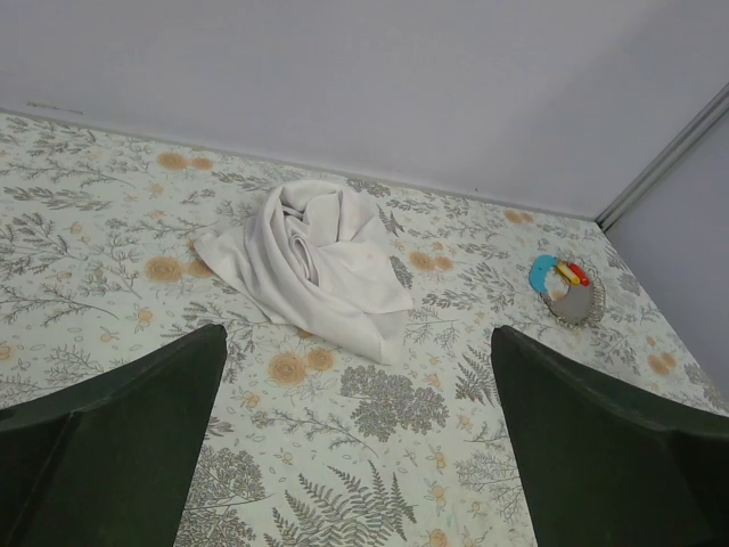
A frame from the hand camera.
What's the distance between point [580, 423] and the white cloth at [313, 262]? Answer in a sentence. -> My estimate is 0.422 m.
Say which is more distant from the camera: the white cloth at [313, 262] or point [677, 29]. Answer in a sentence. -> My answer is point [677, 29].
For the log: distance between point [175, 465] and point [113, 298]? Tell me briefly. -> Looks like 0.401 m.
